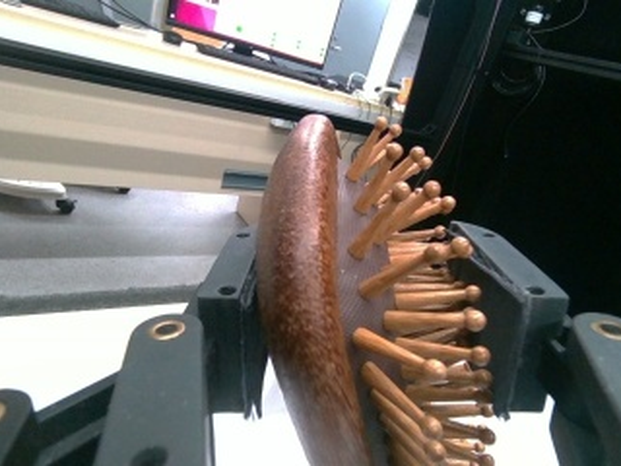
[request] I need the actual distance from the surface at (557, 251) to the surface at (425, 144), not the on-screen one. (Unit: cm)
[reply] Just about 50.3 cm.
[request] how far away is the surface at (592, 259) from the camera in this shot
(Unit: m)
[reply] Somewhere near 1.142 m.
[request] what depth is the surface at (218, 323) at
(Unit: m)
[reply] It's roughly 0.081 m from the lens.
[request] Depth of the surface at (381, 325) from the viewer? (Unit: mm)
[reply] Looks like 89 mm.
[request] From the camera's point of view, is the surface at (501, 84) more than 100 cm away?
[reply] yes
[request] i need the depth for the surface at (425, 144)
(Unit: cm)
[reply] I'd say 132.1 cm.
